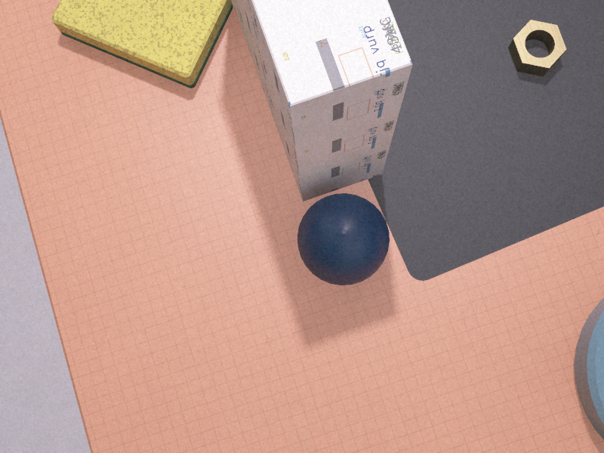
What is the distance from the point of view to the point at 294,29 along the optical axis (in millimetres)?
379

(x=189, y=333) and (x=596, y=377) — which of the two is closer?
(x=596, y=377)

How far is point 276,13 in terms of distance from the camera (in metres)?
0.381

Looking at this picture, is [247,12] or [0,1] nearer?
[247,12]

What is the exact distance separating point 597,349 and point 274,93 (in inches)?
10.11

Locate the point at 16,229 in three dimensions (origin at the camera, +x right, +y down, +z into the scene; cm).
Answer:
(-43.4, 0.5, 127.6)

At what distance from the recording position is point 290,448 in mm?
554

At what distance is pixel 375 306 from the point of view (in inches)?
22.36

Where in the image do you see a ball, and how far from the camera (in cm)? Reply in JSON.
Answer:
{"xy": [343, 238], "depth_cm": 51.6}

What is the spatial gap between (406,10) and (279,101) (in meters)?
0.206

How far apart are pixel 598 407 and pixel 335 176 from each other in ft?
0.715

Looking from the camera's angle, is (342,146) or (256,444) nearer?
(342,146)

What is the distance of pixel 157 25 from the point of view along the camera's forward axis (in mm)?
581

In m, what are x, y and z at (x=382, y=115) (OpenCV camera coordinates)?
(0.042, -0.058, 0.438)

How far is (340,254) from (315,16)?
0.587 feet

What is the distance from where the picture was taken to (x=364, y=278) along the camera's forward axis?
53.6 cm

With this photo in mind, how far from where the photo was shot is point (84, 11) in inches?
22.99

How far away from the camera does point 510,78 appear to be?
59.2cm
